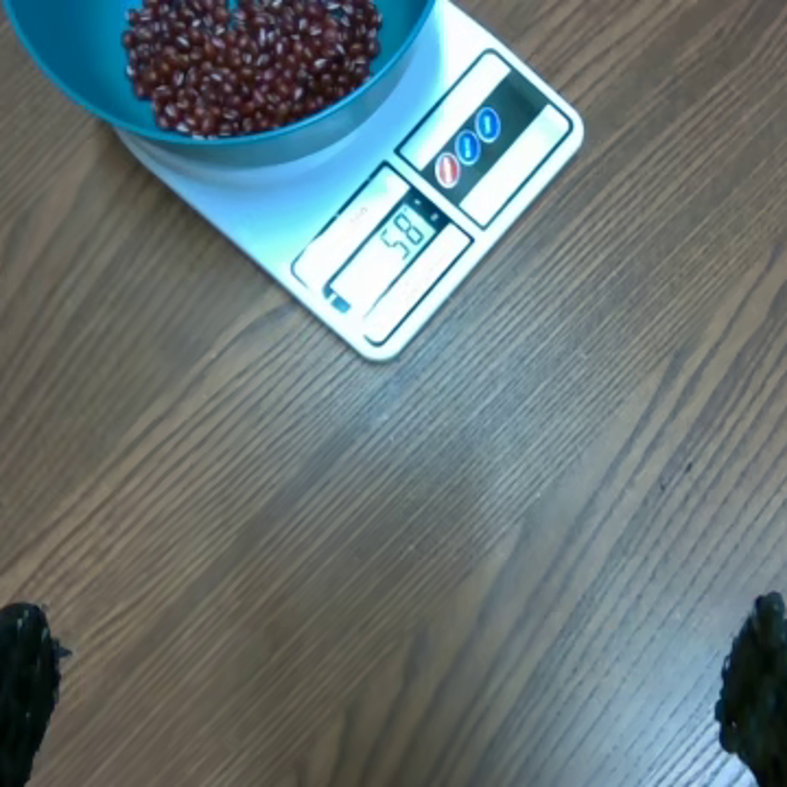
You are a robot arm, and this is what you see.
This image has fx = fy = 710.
- Should the hand be moved left or right to match up with the blue bowl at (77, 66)?
= left
- What move do the gripper fingers need, in their own frame, to reach the white scale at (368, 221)? (in cm)
= left by 1.6; up by 0.1; forward by 25.4
- How far should I advance the hand so its fingertips are level with the blue bowl? (in cm) Number only.
= 23.4
